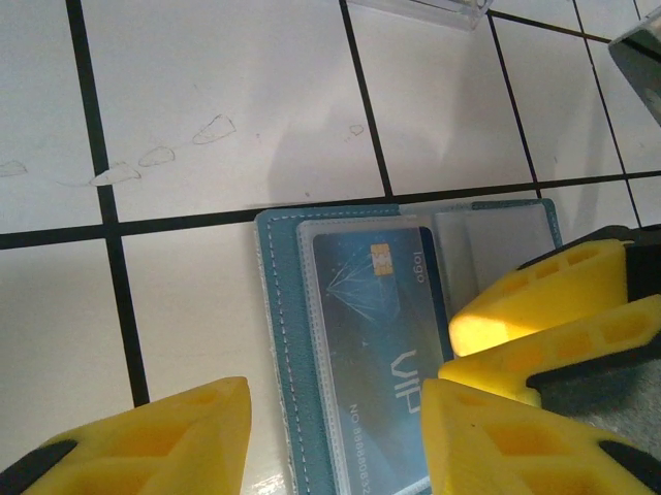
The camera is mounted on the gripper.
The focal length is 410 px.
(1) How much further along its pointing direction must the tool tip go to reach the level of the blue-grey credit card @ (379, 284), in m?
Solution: 0.052 meters.
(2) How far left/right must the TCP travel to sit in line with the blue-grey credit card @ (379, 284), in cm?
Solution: Right by 1.6 centimeters.
